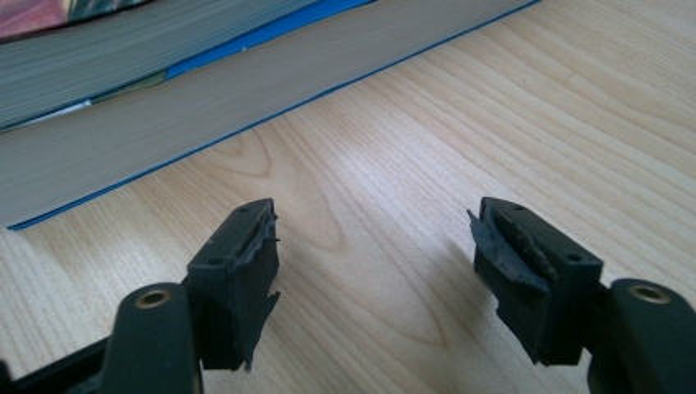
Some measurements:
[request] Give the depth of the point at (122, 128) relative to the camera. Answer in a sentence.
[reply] Along the camera's viewing axis, the point at (122, 128) is 102 mm out.
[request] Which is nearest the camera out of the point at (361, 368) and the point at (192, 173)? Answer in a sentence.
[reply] Of the two, the point at (361, 368) and the point at (192, 173), the one nearest the camera is the point at (361, 368).
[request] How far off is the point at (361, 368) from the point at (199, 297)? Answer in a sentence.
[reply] The straight-line distance between the point at (199, 297) and the point at (361, 368) is 50 mm.
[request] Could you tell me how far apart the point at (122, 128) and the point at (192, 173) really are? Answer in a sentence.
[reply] The Euclidean distance from the point at (122, 128) to the point at (192, 173) measures 25 mm.
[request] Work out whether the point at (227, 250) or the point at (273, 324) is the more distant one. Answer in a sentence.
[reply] Given the point at (227, 250) and the point at (273, 324), the farther one from the lens is the point at (273, 324).
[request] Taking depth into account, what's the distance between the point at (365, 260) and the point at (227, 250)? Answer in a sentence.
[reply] Going straight from the point at (365, 260) to the point at (227, 250) covers 49 mm.
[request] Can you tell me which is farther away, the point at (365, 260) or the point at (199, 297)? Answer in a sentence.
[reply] Of the point at (365, 260) and the point at (199, 297), the camera is farther from the point at (365, 260).
